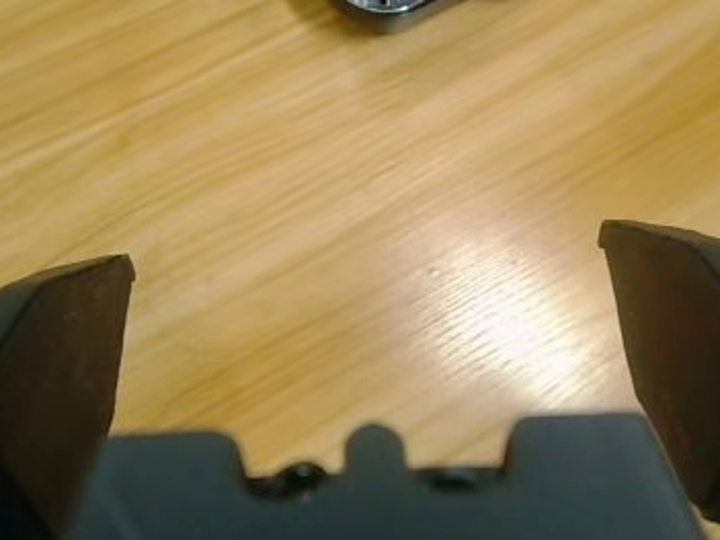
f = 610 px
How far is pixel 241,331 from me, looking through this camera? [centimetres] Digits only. 27.1
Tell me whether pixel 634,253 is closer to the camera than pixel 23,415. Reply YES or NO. NO
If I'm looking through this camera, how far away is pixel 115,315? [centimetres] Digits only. 11.5
